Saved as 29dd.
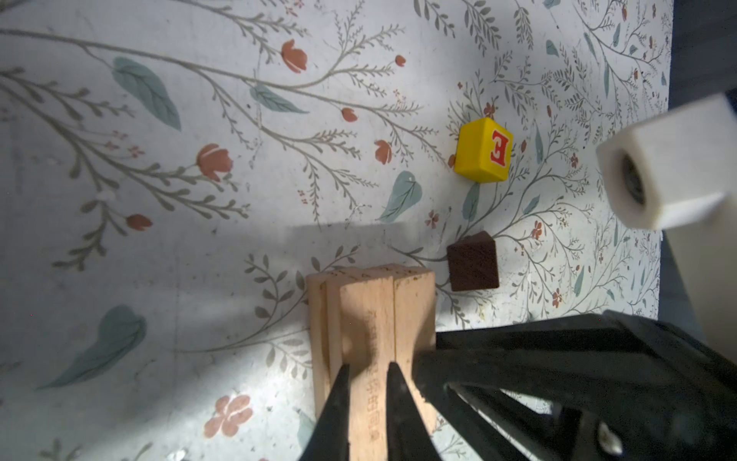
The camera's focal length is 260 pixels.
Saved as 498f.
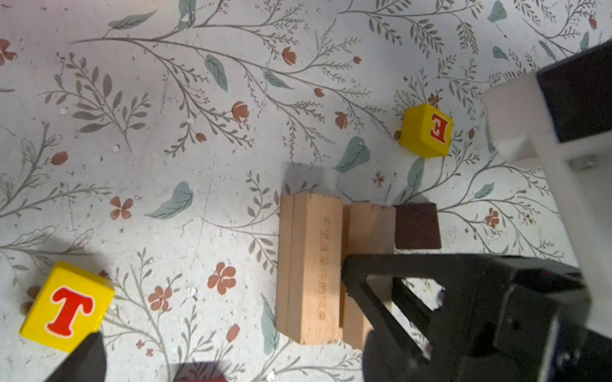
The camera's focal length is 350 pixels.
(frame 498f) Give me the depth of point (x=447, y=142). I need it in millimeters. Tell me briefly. The camera is 284 millimeters from point (x=447, y=142).
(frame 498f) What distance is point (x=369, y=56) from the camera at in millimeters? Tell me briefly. It's about 273 millimeters away.
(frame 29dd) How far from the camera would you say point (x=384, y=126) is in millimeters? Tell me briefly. Depth: 136 millimeters.
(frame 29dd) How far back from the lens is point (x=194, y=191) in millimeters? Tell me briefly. 94 millimeters.
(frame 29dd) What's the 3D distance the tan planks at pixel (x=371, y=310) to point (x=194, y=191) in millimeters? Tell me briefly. They're about 78 millimeters apart.
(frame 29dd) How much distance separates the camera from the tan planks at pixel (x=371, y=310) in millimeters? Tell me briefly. About 103 millimeters.
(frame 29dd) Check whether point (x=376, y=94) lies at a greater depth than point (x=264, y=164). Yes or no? Yes.
